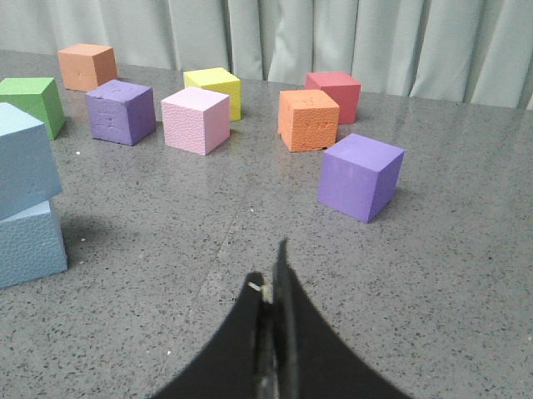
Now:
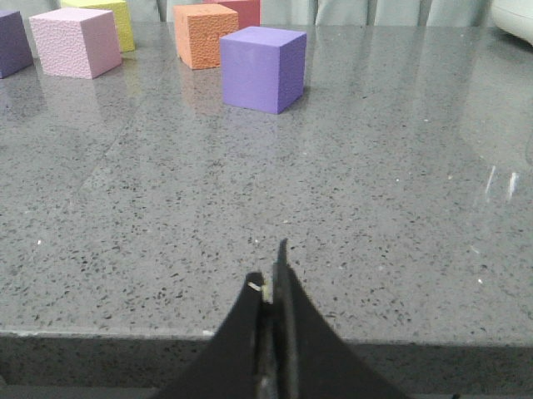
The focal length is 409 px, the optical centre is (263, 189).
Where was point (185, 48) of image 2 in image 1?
[286, 131]
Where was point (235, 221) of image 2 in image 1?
hidden
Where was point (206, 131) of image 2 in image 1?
[301, 237]
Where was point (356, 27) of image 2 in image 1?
[451, 103]
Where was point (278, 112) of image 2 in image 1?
[368, 221]
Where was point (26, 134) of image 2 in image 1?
[154, 220]
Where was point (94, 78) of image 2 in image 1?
[207, 155]
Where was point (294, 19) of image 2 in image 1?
[389, 89]
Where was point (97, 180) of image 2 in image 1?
[211, 287]
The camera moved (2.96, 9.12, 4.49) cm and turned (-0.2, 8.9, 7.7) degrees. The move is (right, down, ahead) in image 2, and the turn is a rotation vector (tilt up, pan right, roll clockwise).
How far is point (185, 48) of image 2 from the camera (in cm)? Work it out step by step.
Match in image 1: (286, 131)
Lens distortion: small
Without the rotation = (286, 131) rotated by (0.2, -8.9, -7.7) degrees = (214, 131)
Parallax in y = 131 − 48 = 83 px
Pixels from centre = 131 − 189 = -58 px
Depth = (focal length × move down − pixels from centre × move ahead) / parallax = (409 × 9.12 − (-58) × 4.49) / 83 = (3730.08 − (-260.42)) / 83 = 3990.5 / 83 = 48.1 cm
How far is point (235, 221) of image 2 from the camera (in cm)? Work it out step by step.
Match in image 1: hidden, so can't triangulate
Depth ≈ 23.9 cm
